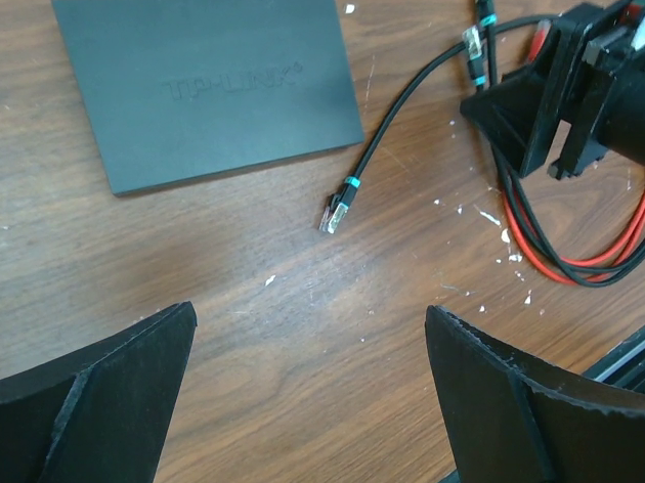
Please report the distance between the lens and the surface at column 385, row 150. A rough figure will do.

31 cm

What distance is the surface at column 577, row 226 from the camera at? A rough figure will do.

40 cm

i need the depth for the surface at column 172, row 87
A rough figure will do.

22 cm

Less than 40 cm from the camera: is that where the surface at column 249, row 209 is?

yes

